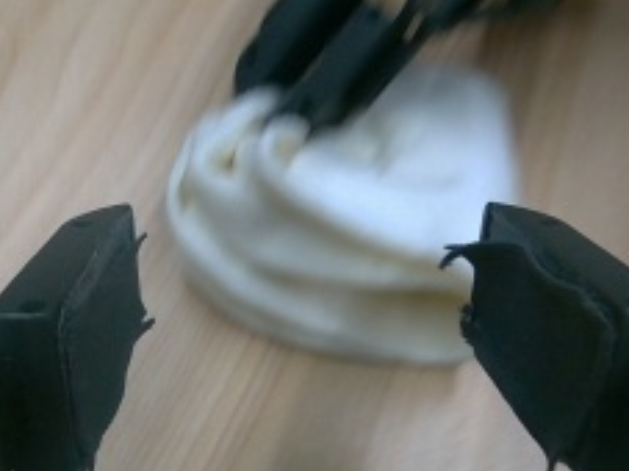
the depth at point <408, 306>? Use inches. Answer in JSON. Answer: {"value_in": 5.6}
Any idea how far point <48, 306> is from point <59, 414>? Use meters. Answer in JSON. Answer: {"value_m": 0.013}
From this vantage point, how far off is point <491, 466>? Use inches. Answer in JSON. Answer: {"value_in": 5.4}
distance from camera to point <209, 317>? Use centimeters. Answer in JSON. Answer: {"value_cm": 14.6}
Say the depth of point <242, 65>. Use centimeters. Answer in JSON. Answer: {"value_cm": 16.0}
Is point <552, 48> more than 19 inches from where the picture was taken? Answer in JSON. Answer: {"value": false}
